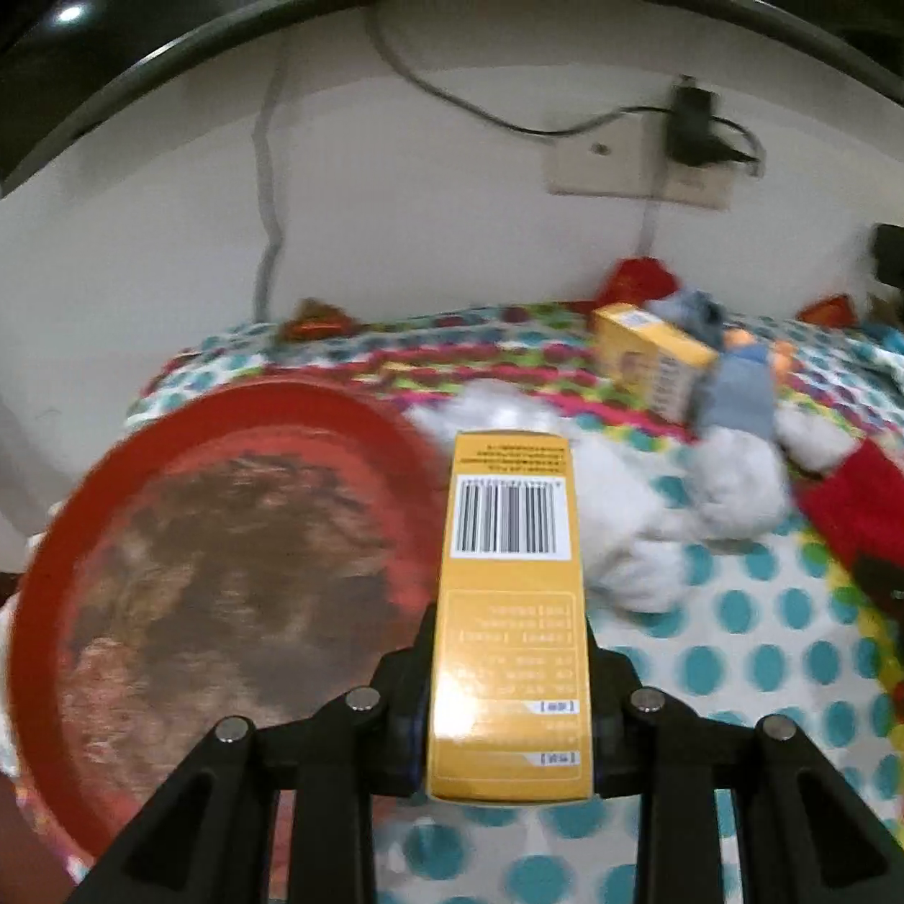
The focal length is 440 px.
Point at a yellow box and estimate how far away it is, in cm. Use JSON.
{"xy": [509, 735], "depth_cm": 7.1}
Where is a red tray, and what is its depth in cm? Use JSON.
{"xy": [301, 417], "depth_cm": 28.7}
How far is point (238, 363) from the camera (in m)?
0.325
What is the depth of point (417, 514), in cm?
23.6
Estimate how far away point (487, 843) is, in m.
0.132
